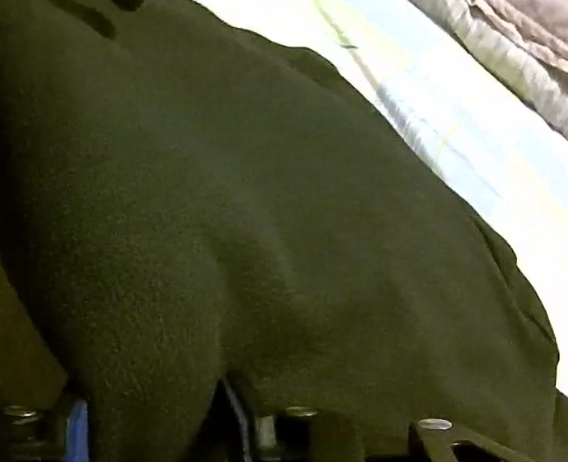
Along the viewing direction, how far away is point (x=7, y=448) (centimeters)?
Roughly 8 cm.

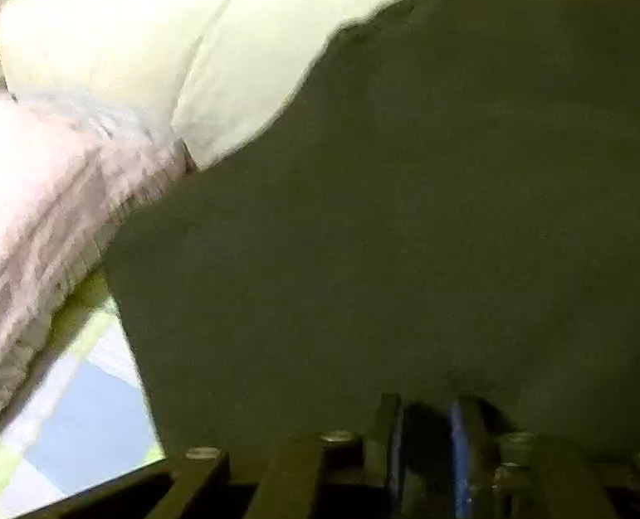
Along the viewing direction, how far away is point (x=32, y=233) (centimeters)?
Roughly 66 cm.

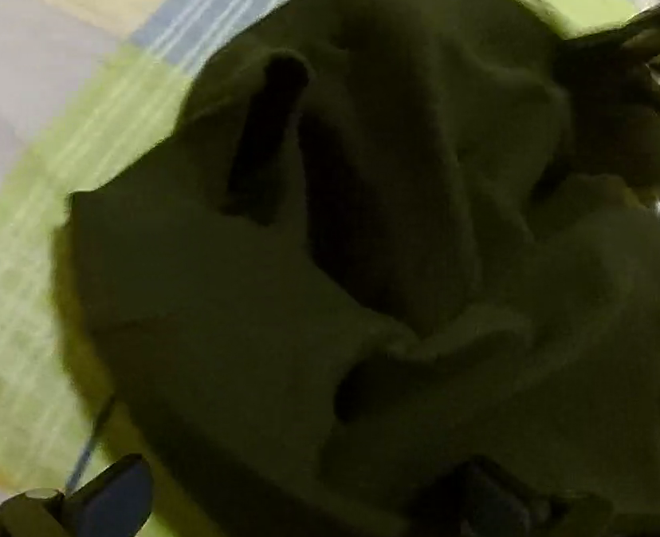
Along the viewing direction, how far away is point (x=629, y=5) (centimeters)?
Roughly 39 cm.

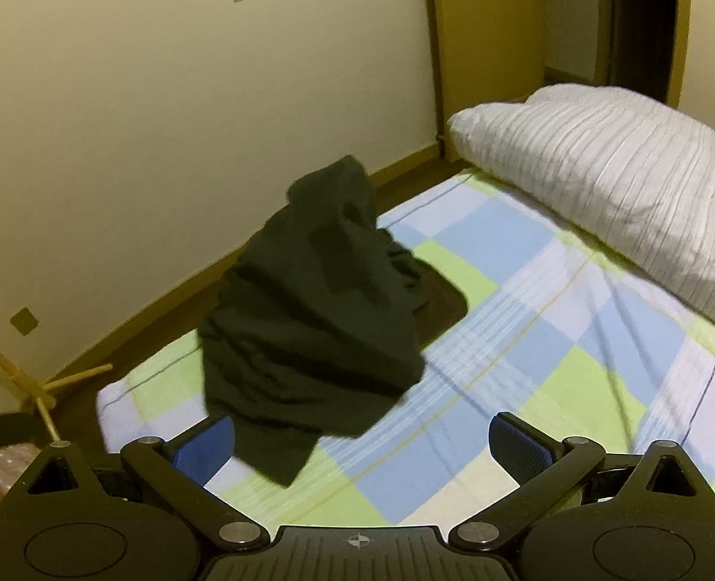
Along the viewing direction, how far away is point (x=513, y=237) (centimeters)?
Roughly 52 cm.

